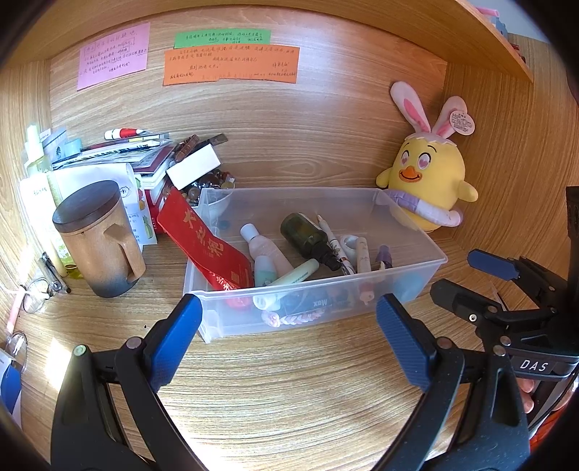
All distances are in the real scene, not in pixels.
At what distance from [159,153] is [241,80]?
0.162 metres

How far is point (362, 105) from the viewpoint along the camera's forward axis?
1.081 ft

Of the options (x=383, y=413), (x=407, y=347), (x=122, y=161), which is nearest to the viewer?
(x=407, y=347)

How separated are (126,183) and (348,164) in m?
0.368

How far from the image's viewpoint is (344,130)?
0.355 metres

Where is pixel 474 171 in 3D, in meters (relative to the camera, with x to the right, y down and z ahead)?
(0.341, -0.114, 0.289)

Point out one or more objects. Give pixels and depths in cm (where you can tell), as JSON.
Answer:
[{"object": "yellow chick plush", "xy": [427, 181], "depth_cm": 29.4}, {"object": "red packet", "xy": [206, 243], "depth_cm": 19.1}, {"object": "dark green bottle", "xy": [308, 236], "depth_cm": 25.6}, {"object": "clear plastic bin", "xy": [386, 237]}, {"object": "brown lidded mug", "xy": [98, 239], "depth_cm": 15.3}]

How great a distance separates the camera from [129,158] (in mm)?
190

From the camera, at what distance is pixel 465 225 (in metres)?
0.329

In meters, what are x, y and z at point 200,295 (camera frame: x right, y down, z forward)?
(-0.061, 0.042, 0.139)

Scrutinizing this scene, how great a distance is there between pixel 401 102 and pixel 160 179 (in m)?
0.415

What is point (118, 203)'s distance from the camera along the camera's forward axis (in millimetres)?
175

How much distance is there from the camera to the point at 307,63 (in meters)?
0.272

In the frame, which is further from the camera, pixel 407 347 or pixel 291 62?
pixel 291 62

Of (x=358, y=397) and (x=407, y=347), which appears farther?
(x=358, y=397)

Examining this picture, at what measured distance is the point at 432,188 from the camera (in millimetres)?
290

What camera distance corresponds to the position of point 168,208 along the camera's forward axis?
15.1 centimetres

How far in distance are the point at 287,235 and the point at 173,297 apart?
0.517 feet
